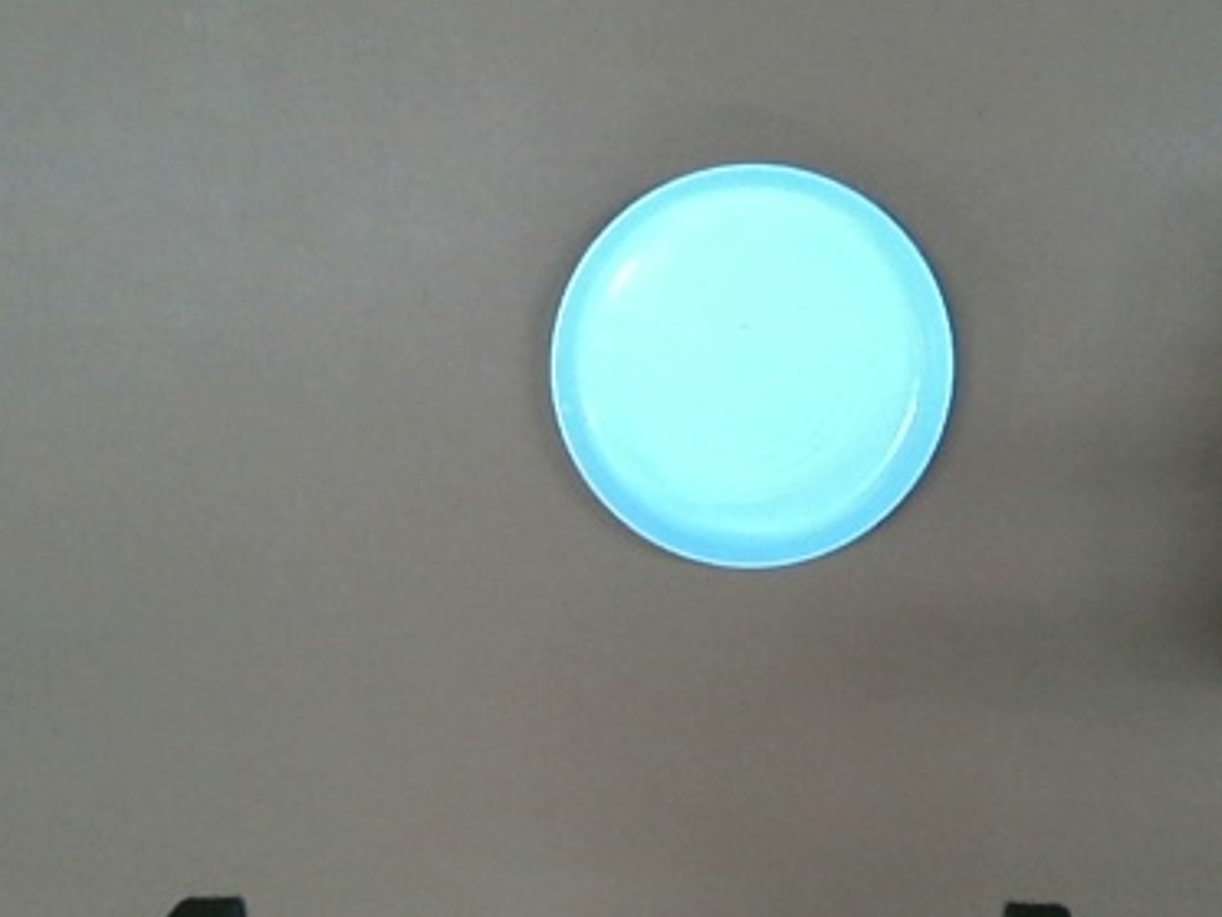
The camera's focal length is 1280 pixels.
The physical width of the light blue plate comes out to 7.3 inches.
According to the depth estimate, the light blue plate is 23.7 inches from the camera.
